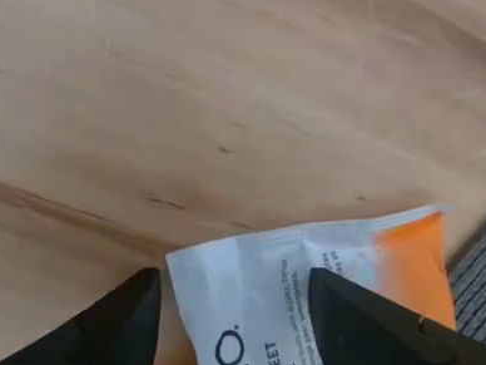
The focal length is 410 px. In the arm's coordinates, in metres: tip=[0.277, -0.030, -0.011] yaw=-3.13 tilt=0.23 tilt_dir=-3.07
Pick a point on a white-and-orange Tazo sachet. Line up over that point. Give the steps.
White-and-orange Tazo sachet: pixel (296, 315)
Spot straight below the gripper: (236, 289)
Error right in the picture ≈ 0.013 m
Error up in the picture ≈ -0.004 m
Picture right, in the arm's axes = (cos(yaw), sin(yaw)) = (cos(-3.13), sin(-3.13)) = (-1.000, -0.012)
Picture up, in the arm's axes = (-sin(yaw), cos(yaw)) = (0.012, -1.000)
Move = error right · picture right + error up · picture up = 0.013 · (-1.000, -0.012) + (-0.004) · (0.012, -1.000) = (-0.013, 0.004) m
Target = tip + move = (0.277, -0.030) + (-0.013, 0.004) = (0.264, -0.026) m
Length of the move = √((-0.013)² + 0.004²) = 0.014 m
Lined up before the move (within 0.02 m)? 0.014 < 0.02, so yes
